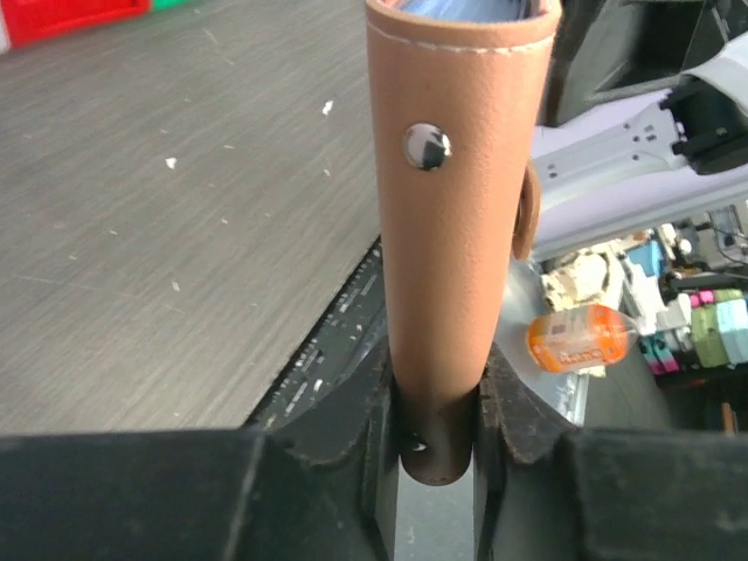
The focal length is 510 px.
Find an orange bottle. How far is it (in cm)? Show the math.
Pixel: (580, 338)
Endpoints: (529, 348), (635, 327)
Size in the image = √((635 − 529)² + (348 − 327)²) = 108 px
Actual size ≈ 17.8 cm
Depth = focal length × actual size ÷ size in the image = 510 × 17.8 ÷ 108 = 84.1 cm
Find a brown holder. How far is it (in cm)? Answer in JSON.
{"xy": [456, 73], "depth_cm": 6.4}
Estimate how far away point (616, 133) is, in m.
0.521
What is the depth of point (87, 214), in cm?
35.3
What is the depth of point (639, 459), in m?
0.034
